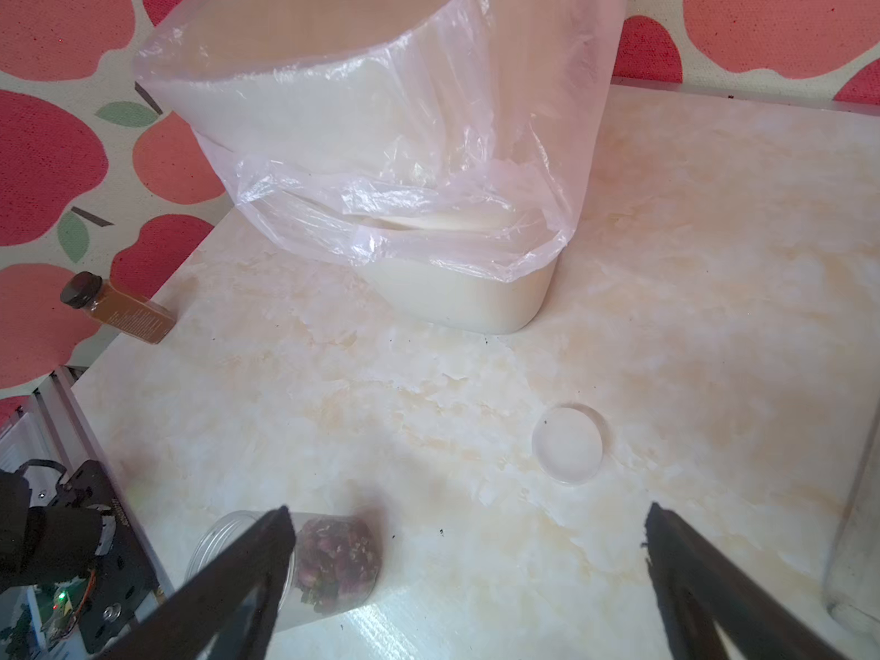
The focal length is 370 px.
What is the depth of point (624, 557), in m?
0.27
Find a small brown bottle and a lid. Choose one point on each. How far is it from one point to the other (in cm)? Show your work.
Small brown bottle: pixel (121, 309), depth: about 47.5 cm
Lid: pixel (570, 445), depth: about 30.7 cm
Offset across the image: about 53.9 cm
Depth offset = 47.5 - 30.7 = 16.8 cm
Straight-line distance = sqrt(offset across the image^2 + depth offset^2) = sqrt(53.9^2 + 16.8^2) = 56.5 cm
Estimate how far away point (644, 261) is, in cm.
35.9
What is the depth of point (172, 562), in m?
0.37
